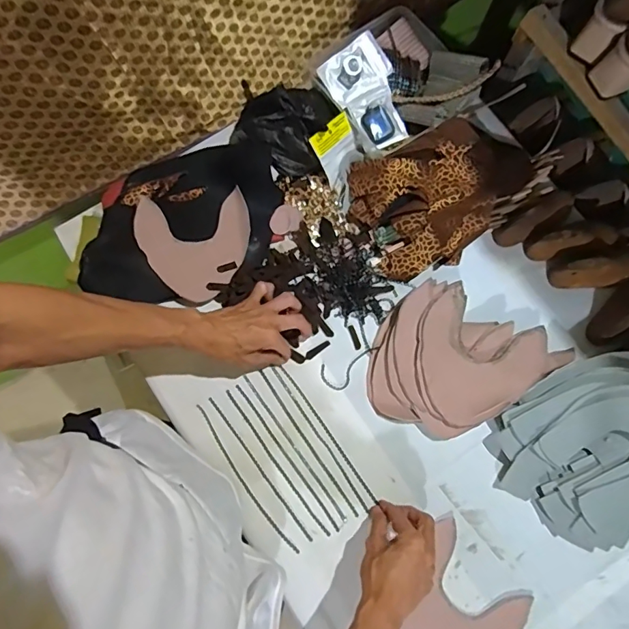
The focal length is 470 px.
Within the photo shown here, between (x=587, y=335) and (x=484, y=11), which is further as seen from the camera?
(x=484, y=11)

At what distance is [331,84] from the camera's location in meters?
0.717

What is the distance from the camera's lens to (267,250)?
70.0 centimetres

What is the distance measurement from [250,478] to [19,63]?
607 mm

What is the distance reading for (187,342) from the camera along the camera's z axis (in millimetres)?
527

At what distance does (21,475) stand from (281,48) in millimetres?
755

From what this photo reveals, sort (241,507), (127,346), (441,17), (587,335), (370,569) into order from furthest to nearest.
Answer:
(441,17) → (587,335) → (241,507) → (370,569) → (127,346)

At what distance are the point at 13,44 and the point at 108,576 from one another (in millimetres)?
601

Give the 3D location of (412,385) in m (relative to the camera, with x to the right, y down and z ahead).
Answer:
(0.135, 0.099, 0.654)

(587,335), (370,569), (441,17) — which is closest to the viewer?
(370,569)

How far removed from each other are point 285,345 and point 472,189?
34.1 cm

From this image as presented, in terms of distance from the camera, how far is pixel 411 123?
2.381 ft

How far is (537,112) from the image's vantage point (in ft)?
2.681

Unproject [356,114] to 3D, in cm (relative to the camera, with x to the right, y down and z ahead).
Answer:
(6.3, -30.6, 72.2)

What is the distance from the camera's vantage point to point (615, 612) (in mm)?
624

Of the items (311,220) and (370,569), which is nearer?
(370,569)

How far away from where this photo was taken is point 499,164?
2.311 feet

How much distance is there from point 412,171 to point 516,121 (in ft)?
0.884

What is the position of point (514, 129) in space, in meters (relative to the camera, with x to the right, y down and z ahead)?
(0.338, -0.313, 0.806)

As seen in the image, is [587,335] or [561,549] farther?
[587,335]

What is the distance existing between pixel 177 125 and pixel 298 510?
0.650 metres

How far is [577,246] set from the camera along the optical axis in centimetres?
70.7

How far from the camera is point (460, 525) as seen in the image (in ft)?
2.090
